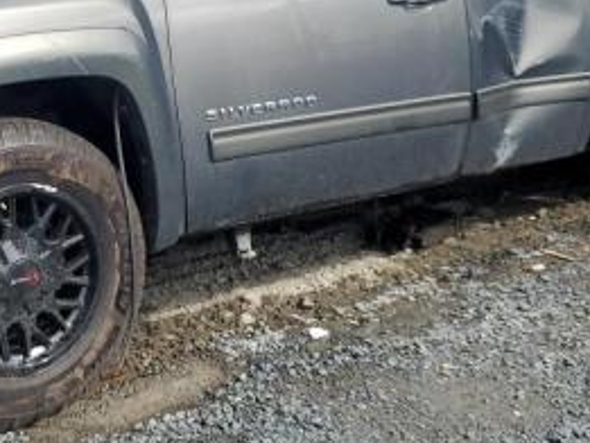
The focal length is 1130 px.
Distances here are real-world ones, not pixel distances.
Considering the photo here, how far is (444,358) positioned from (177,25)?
1343 mm

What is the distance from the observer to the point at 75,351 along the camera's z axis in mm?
3259

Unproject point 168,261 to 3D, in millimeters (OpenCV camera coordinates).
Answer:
(-532, 165, 4733)

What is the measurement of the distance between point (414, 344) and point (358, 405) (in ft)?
1.77

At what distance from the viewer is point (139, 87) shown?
10.9 feet

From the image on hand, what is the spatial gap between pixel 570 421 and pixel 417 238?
1822mm

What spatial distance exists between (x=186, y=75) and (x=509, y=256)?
190cm

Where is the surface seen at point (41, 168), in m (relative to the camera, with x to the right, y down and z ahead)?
(-0.71, -0.15, 3.11)

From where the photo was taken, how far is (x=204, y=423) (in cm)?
321

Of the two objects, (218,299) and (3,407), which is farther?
(218,299)

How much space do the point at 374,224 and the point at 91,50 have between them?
7.20 ft

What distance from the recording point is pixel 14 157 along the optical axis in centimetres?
305

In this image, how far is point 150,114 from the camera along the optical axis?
3367 millimetres

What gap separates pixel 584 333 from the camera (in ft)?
12.7

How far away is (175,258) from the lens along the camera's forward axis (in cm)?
475

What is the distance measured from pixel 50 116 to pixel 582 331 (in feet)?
6.20

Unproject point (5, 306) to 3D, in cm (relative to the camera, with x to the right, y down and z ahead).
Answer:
(-81, 24, 313)

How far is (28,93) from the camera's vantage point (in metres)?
3.28

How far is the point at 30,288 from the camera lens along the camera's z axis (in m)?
3.17

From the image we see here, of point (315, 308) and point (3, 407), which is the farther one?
point (315, 308)

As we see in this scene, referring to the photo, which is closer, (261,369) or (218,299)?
(261,369)
